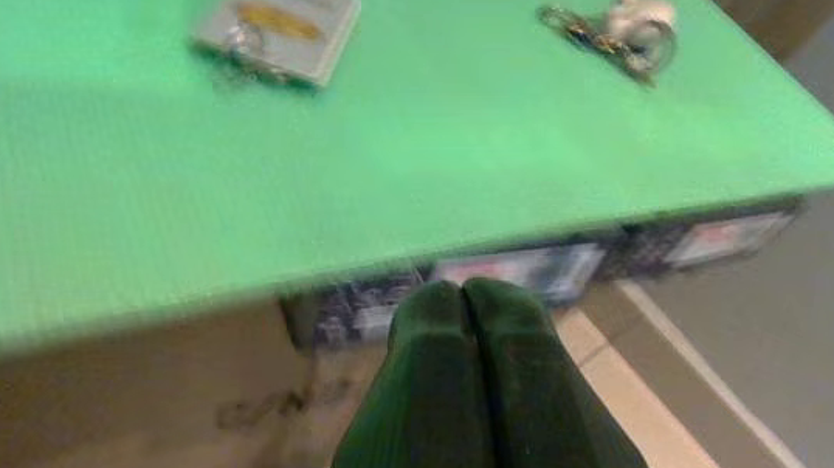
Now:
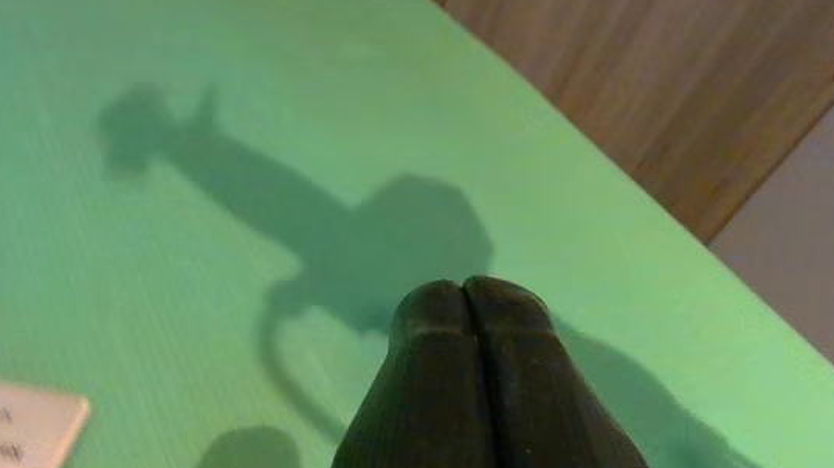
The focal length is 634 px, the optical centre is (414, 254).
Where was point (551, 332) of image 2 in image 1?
on the gripper
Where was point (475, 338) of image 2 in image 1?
on the gripper
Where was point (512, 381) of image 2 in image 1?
on the gripper
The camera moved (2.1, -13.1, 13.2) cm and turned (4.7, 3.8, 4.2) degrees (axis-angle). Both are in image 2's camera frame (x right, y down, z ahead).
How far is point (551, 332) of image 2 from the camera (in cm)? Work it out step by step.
In image 1: it moves with the camera, so can't triangulate
Depth by eye ≈ 8.1 cm
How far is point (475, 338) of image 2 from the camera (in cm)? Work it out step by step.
In image 1: it moves with the camera, so can't triangulate
Depth by eye ≈ 7.9 cm
